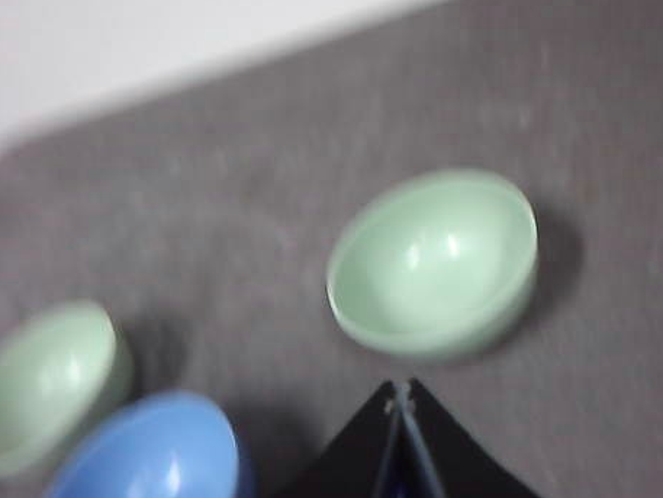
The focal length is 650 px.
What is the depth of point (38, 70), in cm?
87.4
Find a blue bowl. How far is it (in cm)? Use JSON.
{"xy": [147, 468], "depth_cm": 42.4}
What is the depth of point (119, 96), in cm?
89.0
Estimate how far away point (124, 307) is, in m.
0.581
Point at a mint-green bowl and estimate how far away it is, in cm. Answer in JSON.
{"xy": [39, 385], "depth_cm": 52.8}
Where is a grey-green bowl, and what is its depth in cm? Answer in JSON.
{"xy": [431, 263], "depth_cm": 43.9}
